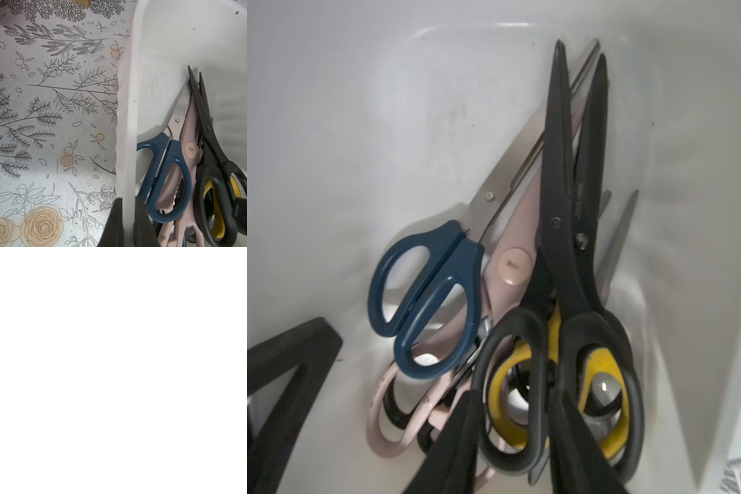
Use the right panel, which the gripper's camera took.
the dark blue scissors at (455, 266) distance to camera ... 13 cm
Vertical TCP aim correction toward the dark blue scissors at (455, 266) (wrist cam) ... up
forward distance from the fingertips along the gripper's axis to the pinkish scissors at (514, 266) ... 5 cm
